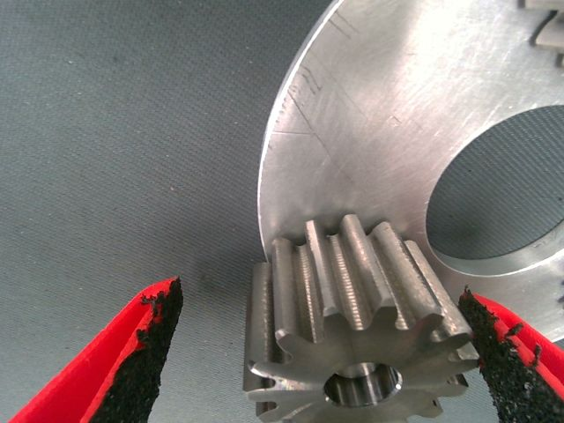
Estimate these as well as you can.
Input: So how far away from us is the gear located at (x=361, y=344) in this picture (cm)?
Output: 6.9cm
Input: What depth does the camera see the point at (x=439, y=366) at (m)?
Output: 0.073m
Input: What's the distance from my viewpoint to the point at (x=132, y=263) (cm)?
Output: 10.3cm
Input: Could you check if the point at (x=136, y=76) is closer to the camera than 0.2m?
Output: Yes
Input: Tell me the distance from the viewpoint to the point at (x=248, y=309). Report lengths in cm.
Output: 8.3cm
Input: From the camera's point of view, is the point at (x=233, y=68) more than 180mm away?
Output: No
